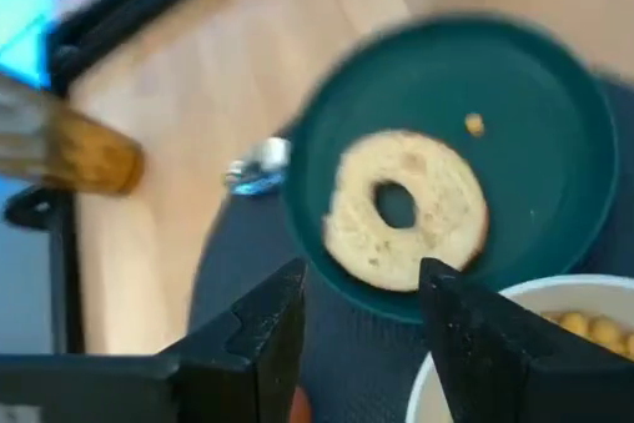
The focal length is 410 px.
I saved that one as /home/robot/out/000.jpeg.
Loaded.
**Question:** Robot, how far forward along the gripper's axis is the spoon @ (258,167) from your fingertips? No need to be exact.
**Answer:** approximately 0.21 meters

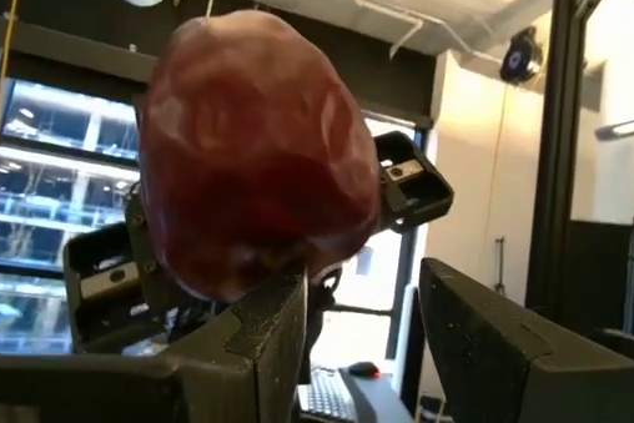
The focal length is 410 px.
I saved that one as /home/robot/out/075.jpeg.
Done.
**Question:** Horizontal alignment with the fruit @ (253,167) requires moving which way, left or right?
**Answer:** left

